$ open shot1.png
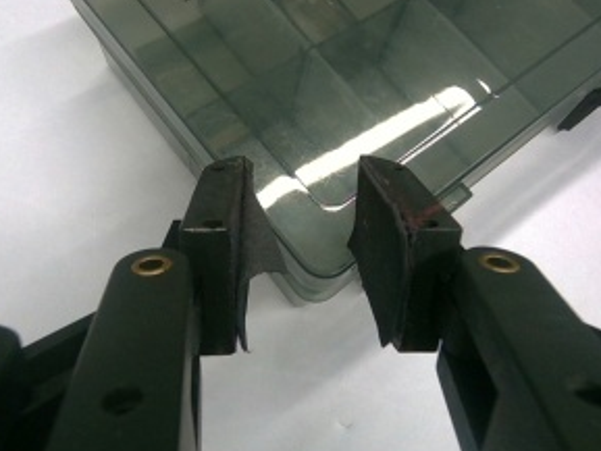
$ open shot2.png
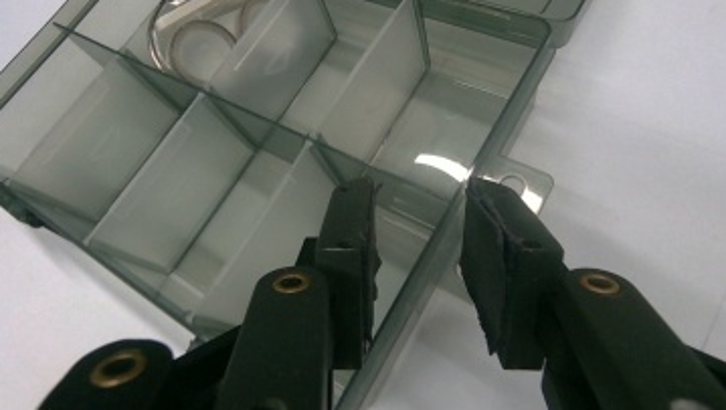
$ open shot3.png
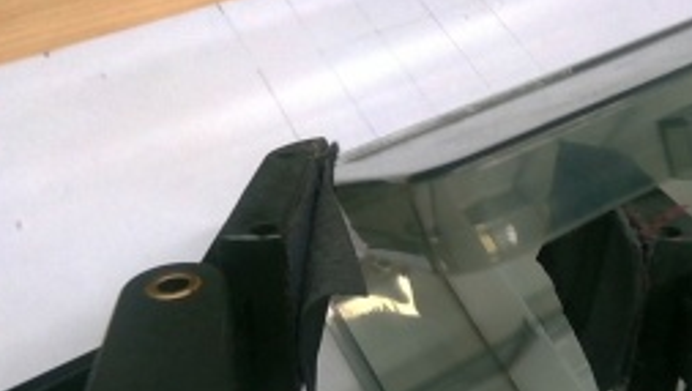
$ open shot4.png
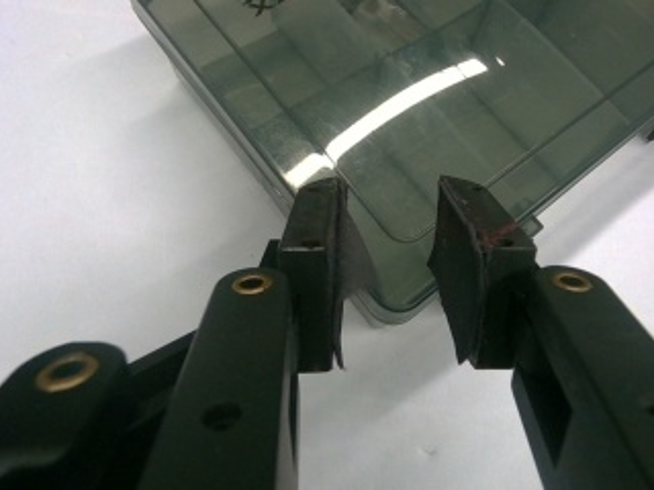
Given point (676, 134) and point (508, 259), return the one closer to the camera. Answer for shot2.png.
point (508, 259)
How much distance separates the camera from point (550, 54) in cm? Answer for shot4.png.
13.9cm
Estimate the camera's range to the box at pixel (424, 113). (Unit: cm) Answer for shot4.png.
13.0cm
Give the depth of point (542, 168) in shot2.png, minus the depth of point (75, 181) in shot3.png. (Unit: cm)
-9.2cm
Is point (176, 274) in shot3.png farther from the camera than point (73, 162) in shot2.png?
no
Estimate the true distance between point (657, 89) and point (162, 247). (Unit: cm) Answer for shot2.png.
19.2cm
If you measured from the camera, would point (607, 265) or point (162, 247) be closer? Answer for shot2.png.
point (607, 265)
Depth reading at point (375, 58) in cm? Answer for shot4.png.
13.6cm
